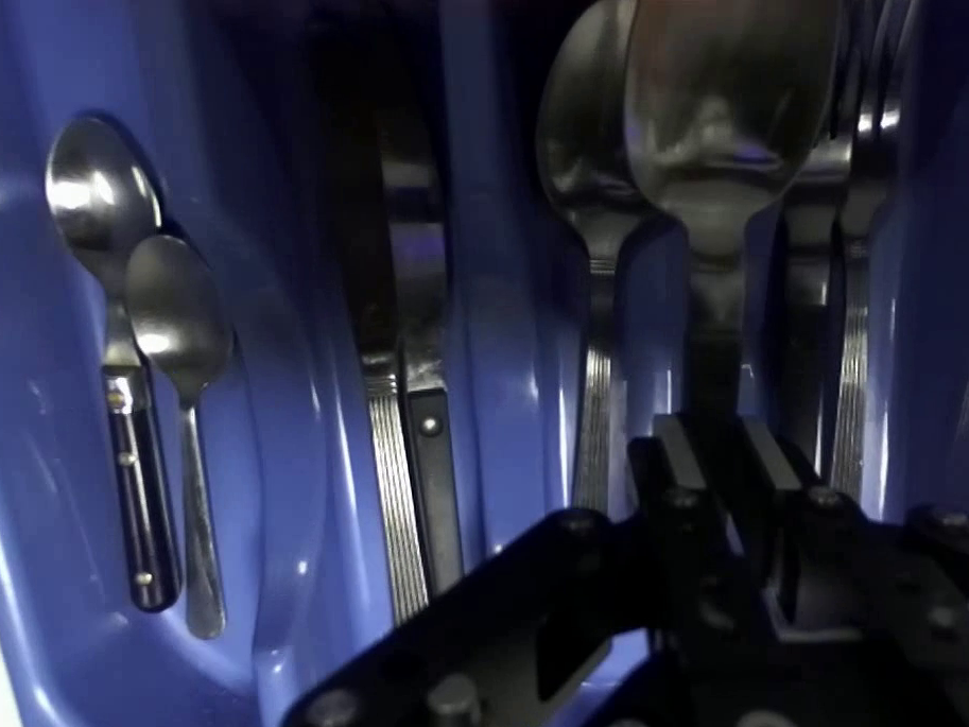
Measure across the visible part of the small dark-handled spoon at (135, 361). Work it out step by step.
Physical size ≈ 12.4 cm
Endpoints: (84, 117), (172, 531)
Size in pixels = √((172 - 84)² + (531 - 117)²) = 423 px
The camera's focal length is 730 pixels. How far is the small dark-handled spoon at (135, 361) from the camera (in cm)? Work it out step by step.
Distance = focal length × physical size / size in pixels = 730 × 12.4 / 423 = 21.4 cm
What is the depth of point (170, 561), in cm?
23.2
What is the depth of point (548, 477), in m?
0.23
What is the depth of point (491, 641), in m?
0.10
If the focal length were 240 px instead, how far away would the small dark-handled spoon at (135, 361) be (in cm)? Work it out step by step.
Distance = focal length × physical size / size in pixels = 240 × 12.4 / 423 = 7.0 cm
